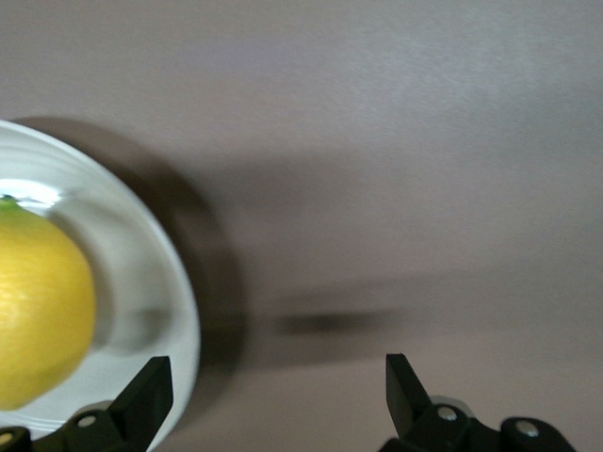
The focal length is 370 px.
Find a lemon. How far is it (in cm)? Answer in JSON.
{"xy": [38, 314], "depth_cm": 14.6}
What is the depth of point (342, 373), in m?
0.209
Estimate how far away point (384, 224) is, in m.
0.186
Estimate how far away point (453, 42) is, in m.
0.163
